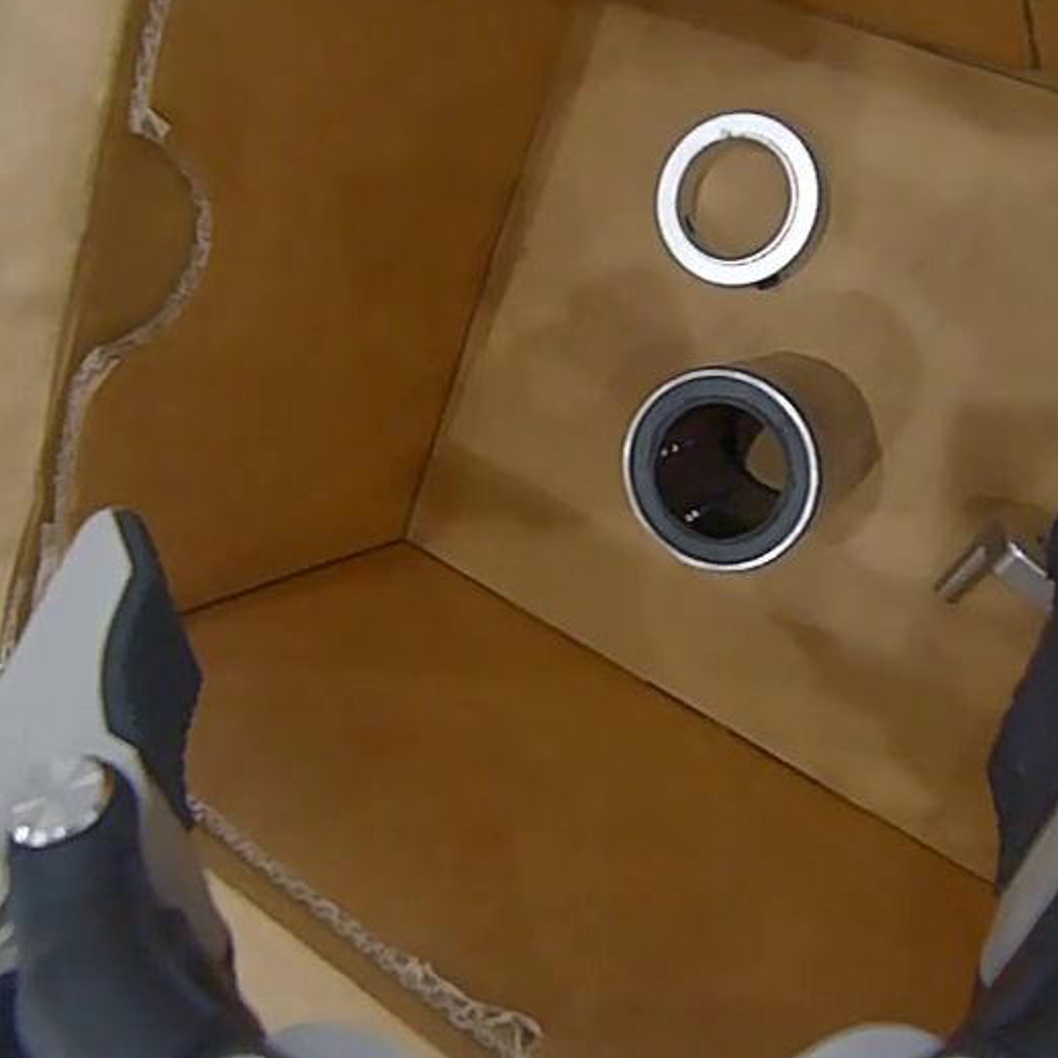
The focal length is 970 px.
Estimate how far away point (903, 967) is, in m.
0.251
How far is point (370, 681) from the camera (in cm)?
28.4
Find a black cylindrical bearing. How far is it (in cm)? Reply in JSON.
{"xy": [722, 472], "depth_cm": 27.4}
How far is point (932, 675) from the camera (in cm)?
29.4
